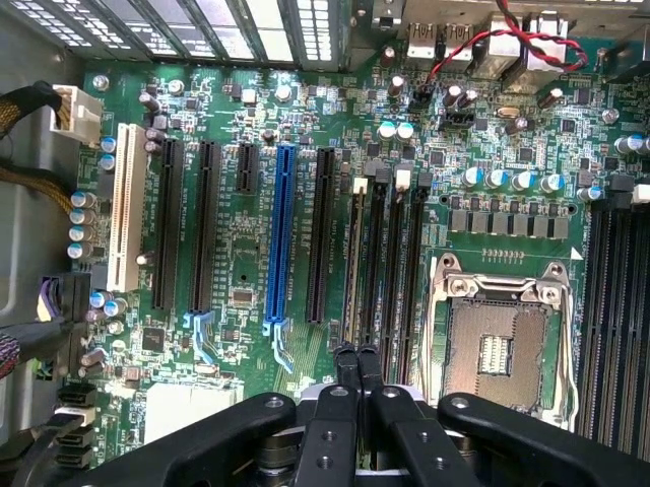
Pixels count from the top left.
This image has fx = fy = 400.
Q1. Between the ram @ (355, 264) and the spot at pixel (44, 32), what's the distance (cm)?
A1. 18.8 cm

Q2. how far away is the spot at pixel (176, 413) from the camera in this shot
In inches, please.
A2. 8.3 in

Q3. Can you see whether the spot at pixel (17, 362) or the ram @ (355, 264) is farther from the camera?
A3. the ram @ (355, 264)

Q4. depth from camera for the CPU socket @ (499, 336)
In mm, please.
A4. 206 mm

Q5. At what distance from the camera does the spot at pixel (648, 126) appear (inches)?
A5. 8.1 in

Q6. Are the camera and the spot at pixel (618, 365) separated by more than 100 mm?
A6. yes

